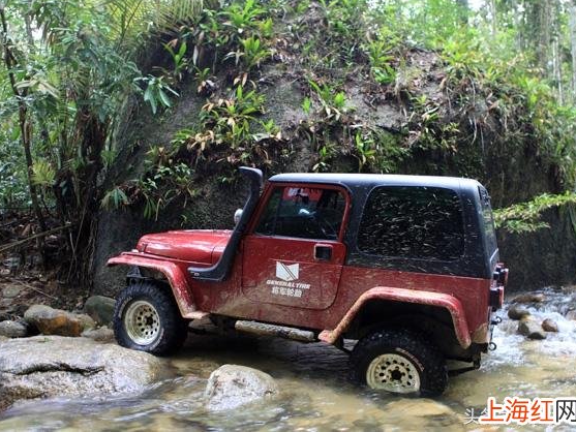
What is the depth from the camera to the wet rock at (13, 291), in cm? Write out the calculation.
Edge pixels: (1, 291), (21, 292)
Physical size across the line of sight ≈ 27.7 cm
Size in the image = √((21 − 1)² + (292 − 291)²) = 20 px
Focal length ≈ 550 px
Depth = focal length × physical size / size in the image = 550 × 27.7 / 20 = 761.8 cm
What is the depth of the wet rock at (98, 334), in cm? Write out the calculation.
Edge pixels: (81, 334), (113, 334)
Physical size across the line of sight ≈ 36.1 cm
Size in the image = 113 − 81 = 32 px
Depth = focal length × physical size / size in the image = 550 × 36.1 / 32 = 620.5 cm
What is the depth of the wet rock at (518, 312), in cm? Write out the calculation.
Edge pixels: (507, 312), (530, 314)
Physical size across the line of sight ≈ 29.2 cm
Size in the image = √((530 − 507)² + (314 − 312)²) = 23 px
Depth = focal length × physical size / size in the image = 550 × 29.2 / 23 = 698.3 cm
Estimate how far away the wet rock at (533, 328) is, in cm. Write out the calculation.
Edge pixels: (517, 331), (545, 331)
Physical size across the line of sight ≈ 33.3 cm
Size in the image = 545 − 517 = 28 px
Depth = focal length × physical size / size in the image = 550 × 33.3 / 28 = 654.1 cm
